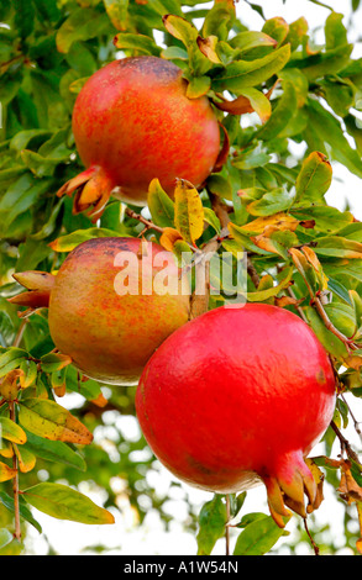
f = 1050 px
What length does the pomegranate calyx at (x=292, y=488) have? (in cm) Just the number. 3.3
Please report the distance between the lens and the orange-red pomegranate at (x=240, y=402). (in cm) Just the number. 44.4
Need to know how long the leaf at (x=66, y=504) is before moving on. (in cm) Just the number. 4.9
